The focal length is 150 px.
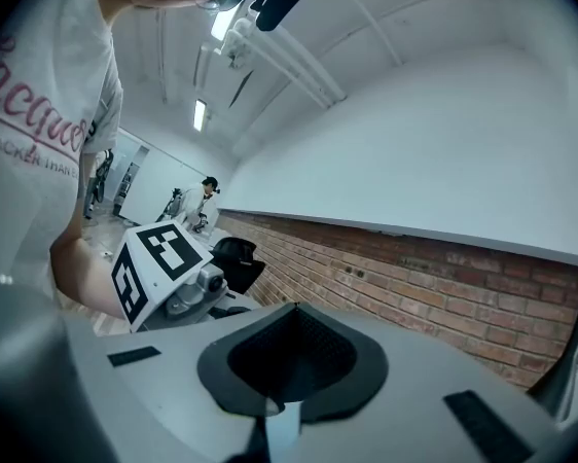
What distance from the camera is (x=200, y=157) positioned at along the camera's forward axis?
13.439ft

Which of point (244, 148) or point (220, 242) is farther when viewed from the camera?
point (244, 148)

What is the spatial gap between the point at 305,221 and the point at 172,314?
1198 millimetres

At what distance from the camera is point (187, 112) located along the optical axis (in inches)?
134.29

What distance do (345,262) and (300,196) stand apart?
639 mm

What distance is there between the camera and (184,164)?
3925mm

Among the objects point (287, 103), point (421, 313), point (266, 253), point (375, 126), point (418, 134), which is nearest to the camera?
point (421, 313)

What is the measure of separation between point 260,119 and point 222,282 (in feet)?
12.023

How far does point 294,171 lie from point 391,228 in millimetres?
1113

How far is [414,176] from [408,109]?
59.2 cm

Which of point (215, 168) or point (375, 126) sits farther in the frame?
point (215, 168)

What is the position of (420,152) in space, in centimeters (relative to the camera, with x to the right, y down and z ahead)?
(63.5, -38.7, 56.3)

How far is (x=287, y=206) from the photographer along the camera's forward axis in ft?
4.291

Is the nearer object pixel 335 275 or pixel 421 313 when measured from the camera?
pixel 421 313

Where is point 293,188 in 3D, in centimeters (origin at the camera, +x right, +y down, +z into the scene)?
(3.9, -38.0, 135.3)

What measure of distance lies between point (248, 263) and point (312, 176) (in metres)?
0.830

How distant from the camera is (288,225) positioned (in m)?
1.444

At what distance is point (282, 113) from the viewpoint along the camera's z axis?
2.494 metres

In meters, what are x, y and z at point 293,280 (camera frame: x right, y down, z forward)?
(0.032, 0.356, 1.102)

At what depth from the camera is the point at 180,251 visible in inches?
5.05

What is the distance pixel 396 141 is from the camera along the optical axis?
2.279 feet

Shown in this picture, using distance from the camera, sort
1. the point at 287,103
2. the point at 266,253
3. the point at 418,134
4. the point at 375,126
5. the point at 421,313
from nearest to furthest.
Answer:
1. the point at 421,313
2. the point at 418,134
3. the point at 375,126
4. the point at 266,253
5. the point at 287,103

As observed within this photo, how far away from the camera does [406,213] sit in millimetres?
542
